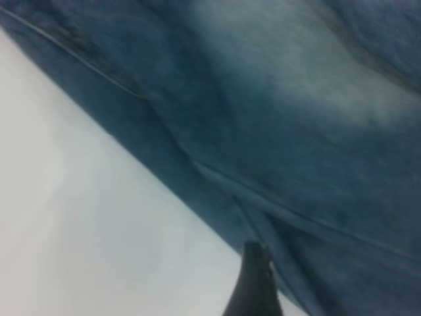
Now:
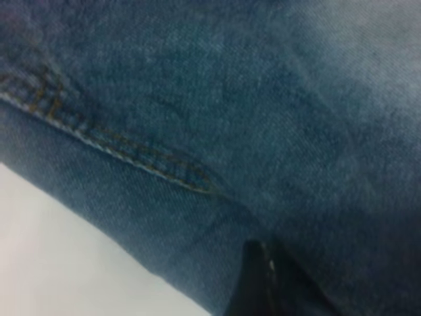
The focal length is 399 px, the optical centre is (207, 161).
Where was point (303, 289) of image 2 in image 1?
on the gripper
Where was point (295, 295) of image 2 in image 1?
on the gripper
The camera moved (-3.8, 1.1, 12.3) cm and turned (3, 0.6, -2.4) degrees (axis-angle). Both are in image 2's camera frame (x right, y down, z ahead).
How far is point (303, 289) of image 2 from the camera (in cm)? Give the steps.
In image 1: it moves with the camera, so can't triangulate
Depth ≈ 9.4 cm
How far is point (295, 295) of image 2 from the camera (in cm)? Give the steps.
In image 1: it moves with the camera, so can't triangulate
Depth ≈ 9.2 cm
